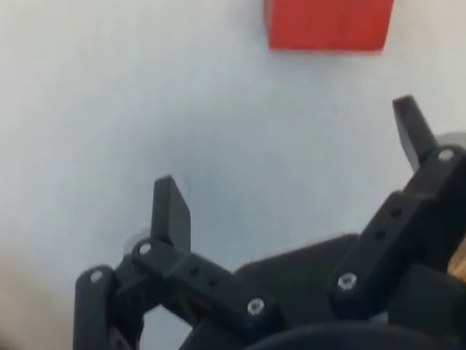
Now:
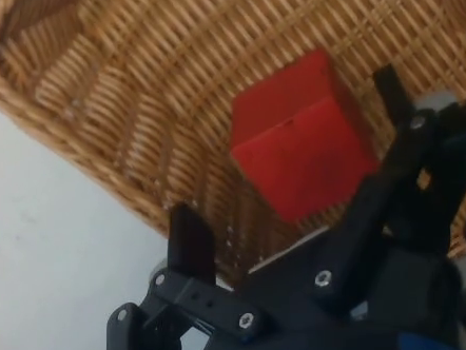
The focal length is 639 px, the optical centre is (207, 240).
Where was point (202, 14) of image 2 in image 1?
out of view
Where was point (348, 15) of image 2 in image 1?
out of view
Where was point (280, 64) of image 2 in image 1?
out of view
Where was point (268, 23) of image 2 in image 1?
out of view
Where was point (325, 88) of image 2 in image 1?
out of view
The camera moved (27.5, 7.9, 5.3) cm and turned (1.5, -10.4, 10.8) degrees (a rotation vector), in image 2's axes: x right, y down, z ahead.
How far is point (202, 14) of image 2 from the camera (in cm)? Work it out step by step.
Match in image 1: out of view, so can't triangulate
Depth ~ 29.3 cm
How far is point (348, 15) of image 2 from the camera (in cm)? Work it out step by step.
Match in image 1: out of view, so can't triangulate
Depth ~ 29.2 cm
